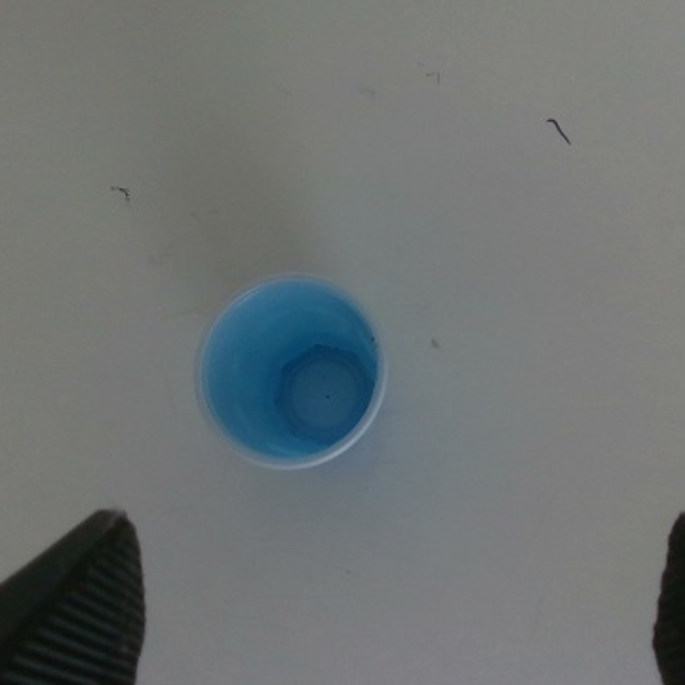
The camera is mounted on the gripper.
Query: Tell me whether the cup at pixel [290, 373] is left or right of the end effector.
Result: left
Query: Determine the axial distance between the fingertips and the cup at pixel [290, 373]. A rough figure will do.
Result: 261 millimetres
